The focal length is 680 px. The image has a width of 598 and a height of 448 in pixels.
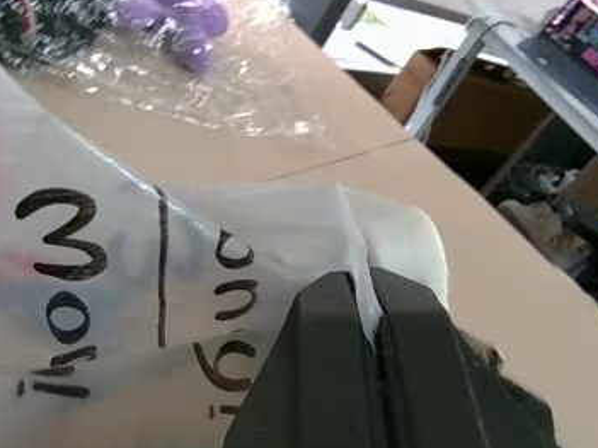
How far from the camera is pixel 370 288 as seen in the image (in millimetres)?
88

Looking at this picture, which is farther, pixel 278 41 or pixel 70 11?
pixel 278 41

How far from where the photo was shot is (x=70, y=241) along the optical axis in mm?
100

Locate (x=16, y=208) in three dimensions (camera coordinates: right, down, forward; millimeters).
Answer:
(-42, -2, 99)

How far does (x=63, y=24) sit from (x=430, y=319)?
0.405 m

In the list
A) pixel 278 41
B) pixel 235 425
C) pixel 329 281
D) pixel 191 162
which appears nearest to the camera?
pixel 235 425

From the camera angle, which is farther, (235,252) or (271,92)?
(271,92)

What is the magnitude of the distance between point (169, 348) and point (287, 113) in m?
0.444

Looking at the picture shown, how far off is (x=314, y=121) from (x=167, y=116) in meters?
0.151

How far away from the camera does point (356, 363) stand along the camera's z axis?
7.2 cm

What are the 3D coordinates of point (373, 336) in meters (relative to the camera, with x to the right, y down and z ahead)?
(0.009, 0.013, 0.079)

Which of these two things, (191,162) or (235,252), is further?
(191,162)

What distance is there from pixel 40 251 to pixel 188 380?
29 millimetres

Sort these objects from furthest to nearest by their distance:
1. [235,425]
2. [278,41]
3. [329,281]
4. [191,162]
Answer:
[278,41] > [191,162] > [329,281] > [235,425]

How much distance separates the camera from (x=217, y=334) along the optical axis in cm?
9.9

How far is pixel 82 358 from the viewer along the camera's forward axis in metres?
0.101

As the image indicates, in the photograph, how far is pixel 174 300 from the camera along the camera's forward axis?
100mm

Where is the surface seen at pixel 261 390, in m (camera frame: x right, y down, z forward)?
(-0.004, 0.018, 0.071)

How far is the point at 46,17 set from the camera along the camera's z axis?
1.357ft

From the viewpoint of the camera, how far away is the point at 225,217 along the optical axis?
0.102 metres

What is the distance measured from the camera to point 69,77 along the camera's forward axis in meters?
0.409

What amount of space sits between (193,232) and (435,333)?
1.62 inches

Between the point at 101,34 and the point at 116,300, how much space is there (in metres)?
0.388
